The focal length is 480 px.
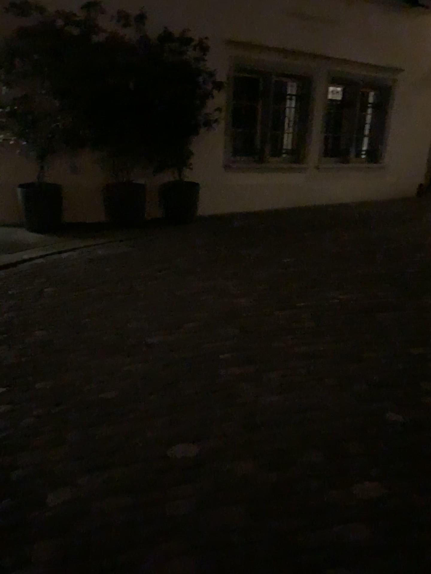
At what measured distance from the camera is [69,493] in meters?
1.82

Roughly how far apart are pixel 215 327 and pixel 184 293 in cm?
72

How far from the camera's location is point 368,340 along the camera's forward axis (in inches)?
122

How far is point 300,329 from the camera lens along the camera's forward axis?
326cm

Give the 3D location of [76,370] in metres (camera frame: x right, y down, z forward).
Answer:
(-0.79, 0.51, 2.72)

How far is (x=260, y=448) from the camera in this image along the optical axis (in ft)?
6.81

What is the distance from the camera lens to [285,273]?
4477mm

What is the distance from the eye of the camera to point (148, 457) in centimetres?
202

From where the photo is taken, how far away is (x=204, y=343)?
121 inches

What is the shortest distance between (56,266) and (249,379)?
2.78m

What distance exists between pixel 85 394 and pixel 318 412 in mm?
1191

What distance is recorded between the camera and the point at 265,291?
4.00m

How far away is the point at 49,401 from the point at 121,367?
46 cm

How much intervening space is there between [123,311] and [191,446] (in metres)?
1.65

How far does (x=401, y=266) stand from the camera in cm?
470

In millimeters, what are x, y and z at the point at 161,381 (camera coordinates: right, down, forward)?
(-291, 552, 2619)

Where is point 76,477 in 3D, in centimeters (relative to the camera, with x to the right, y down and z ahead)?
(-55, 79, 190)
